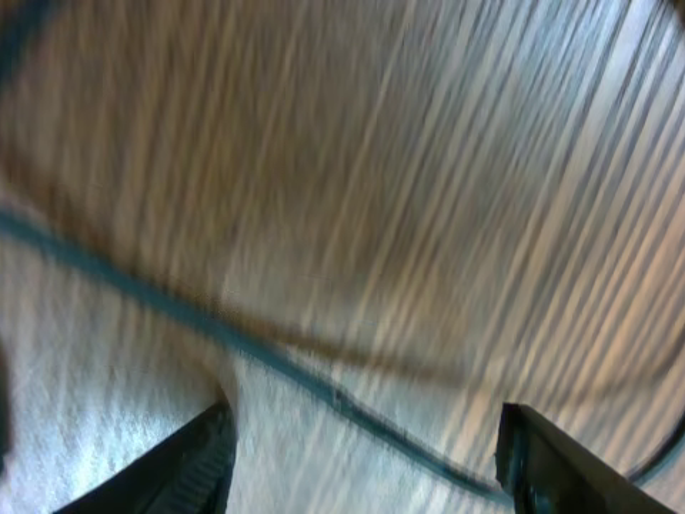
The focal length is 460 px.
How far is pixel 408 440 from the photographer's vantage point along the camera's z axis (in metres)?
0.11

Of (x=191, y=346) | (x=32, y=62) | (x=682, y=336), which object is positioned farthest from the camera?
(x=682, y=336)

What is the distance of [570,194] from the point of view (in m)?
0.10

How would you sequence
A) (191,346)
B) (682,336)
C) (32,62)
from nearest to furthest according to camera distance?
(32,62)
(191,346)
(682,336)

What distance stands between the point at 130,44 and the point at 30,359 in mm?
58

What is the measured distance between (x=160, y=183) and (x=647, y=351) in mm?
126

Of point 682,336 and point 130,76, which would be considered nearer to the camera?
point 130,76

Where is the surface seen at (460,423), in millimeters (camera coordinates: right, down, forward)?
(30, 42, 114)

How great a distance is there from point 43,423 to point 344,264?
0.07 meters

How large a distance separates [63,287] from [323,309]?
46mm

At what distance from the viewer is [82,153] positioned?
7.6 centimetres

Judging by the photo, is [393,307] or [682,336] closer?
[393,307]

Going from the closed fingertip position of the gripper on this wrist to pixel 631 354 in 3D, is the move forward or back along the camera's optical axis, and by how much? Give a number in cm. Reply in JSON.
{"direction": "forward", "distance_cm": 2.4}

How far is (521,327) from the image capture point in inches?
4.22

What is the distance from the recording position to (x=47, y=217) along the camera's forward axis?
79 millimetres

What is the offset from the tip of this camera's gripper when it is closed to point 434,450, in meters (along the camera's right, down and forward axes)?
(0.017, 0.015, 0.021)

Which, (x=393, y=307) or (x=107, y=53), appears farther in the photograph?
(x=393, y=307)

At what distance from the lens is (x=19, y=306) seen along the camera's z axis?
83 millimetres

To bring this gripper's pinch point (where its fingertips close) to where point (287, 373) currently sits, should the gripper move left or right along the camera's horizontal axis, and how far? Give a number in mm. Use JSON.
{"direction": "left", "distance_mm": 17}

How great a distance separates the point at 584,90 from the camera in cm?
8.9

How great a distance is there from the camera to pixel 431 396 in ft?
0.36

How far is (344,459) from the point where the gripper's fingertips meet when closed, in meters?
0.02

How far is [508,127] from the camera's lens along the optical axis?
0.09m

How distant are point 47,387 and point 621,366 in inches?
5.25

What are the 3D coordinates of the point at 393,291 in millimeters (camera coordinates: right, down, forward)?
(11, 7, 97)

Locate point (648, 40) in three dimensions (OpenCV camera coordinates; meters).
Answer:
(0.061, -0.043, 0.088)
